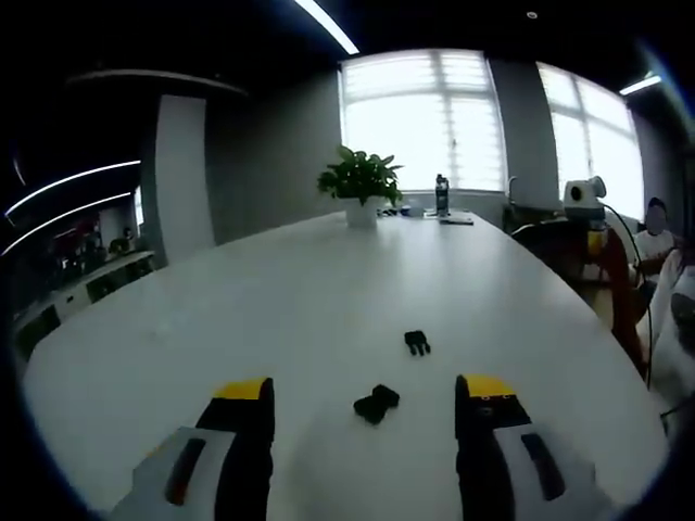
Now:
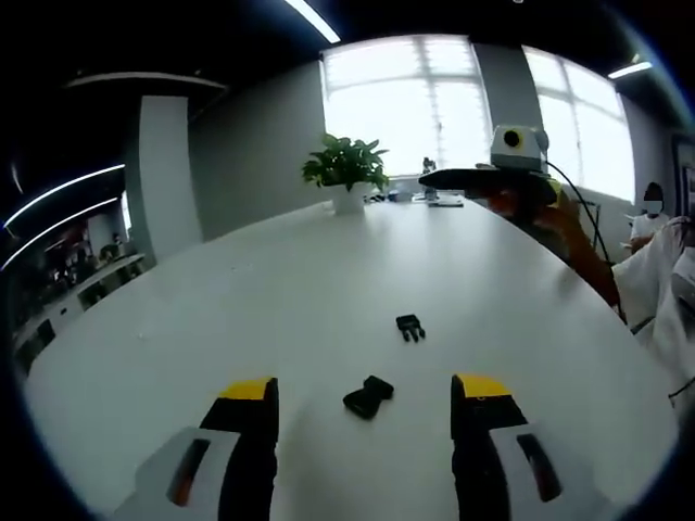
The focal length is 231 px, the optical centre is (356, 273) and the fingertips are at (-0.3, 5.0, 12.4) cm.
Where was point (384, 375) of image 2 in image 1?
[391, 384]
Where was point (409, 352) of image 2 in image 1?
[416, 365]
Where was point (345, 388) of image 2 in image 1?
[354, 395]
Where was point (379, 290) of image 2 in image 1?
[388, 304]
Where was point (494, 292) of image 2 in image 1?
[499, 311]
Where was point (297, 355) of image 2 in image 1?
[307, 363]
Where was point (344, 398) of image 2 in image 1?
[354, 404]
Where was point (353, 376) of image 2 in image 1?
[359, 385]
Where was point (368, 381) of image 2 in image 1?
[376, 389]
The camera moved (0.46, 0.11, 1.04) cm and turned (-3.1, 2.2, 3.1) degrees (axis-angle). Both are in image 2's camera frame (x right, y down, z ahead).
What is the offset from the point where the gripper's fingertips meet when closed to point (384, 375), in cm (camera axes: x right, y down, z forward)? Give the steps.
In image 1: (391, 384)
Lens distortion: small
With the camera's turn undone = (391, 384) rotated by (3.1, -2.2, -3.1) degrees = (387, 367)
Disparity in y = 367 − 375 = -8 px, too small to triangulate
Depth by eye ≈ 15.7 cm
Right of the camera ≈ 2.0 cm
Down from the camera ≈ 7.5 cm
From the fingertips = (right, down, depth) − fingertips = (2.0, 7.5, 15.7) − (-0.3, 5.0, 12.4) = (2.3, 2.5, 3.3) cm
Between the fingers? no
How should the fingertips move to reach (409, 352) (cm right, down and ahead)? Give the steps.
In image 1: (416, 365)
Lens distortion: small
With the camera's turn undone = (416, 365) rotated by (3.1, -2.2, -3.1) degrees = (410, 347)
Disparity in y = 347 − 352 = -5 px, too small to triangulate
Depth by eye ≈ 17.6 cm
Right of the camera ≈ 4.3 cm
Down from the camera ≈ 6.4 cm
From the fingertips = (right, down, depth) − fingertips = (4.3, 6.4, 17.6) − (-0.3, 5.0, 12.4) = (4.6, 1.4, 5.2) cm
Between the fingers? no
